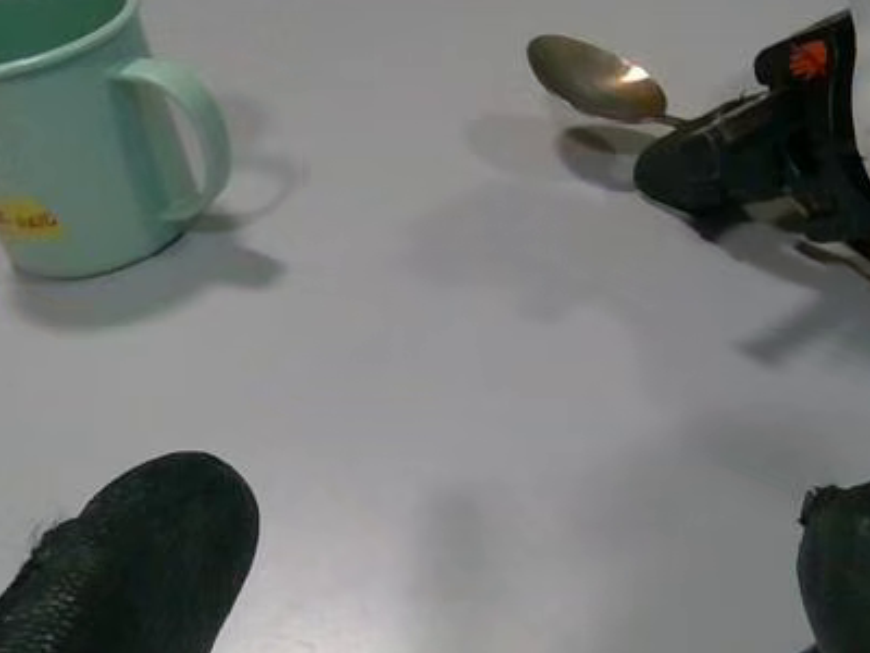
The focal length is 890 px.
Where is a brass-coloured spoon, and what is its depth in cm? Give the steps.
Location: (601, 79)
Endpoints: (527, 52), (667, 112)
Span in the image = √((667 − 527)² + (112 − 52)²) = 152 px
Physical span ≈ 5.9 cm
Distance = focal length × physical span / span in the image = 890 × 5.9 / 152 = 34.5 cm
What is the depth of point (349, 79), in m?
0.407
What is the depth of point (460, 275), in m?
0.297
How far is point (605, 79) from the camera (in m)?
0.335
